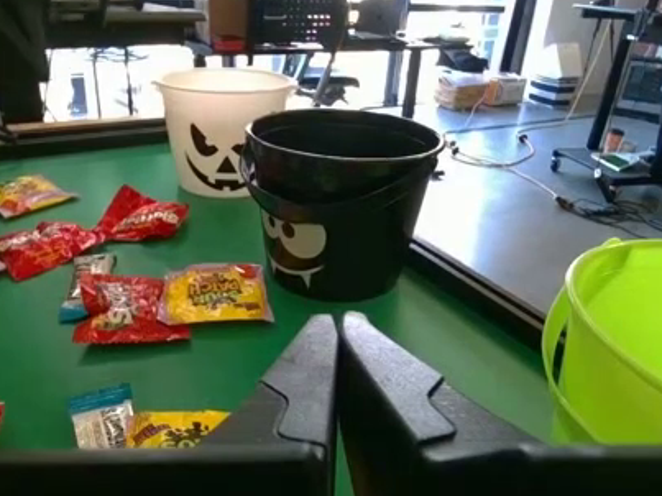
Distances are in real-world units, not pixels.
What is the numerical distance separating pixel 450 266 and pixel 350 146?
0.132 metres

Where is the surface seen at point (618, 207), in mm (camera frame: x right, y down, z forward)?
(1610, -227, 3132)

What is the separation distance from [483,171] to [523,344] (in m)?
3.357

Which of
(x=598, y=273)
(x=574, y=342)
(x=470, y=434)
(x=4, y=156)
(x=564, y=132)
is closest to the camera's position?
(x=470, y=434)

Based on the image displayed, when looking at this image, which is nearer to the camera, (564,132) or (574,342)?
(574,342)

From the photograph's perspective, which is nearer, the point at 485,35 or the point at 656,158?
the point at 656,158

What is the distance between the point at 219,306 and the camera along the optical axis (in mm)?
372

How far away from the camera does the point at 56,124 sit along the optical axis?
736 millimetres

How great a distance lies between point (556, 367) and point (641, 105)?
15.222 feet

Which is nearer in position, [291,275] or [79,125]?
[291,275]

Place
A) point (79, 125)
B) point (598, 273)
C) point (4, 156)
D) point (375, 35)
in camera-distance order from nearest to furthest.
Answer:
point (598, 273) → point (4, 156) → point (79, 125) → point (375, 35)

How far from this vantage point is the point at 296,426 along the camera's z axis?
0.062 metres

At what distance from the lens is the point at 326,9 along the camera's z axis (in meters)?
2.344

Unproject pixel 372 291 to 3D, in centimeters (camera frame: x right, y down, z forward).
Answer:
(3.0, 3.3, 40.5)

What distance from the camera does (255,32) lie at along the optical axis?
2188 mm

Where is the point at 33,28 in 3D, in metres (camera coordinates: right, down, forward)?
(-0.198, -0.146, 0.340)

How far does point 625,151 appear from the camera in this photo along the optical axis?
359.3 centimetres

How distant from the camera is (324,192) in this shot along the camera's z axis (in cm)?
36.0

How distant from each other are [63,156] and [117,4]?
755 millimetres

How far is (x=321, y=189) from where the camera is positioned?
1.175 ft

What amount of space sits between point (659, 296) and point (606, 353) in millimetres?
106

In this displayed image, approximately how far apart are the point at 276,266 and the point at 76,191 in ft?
0.945

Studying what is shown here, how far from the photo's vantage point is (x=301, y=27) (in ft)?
7.565
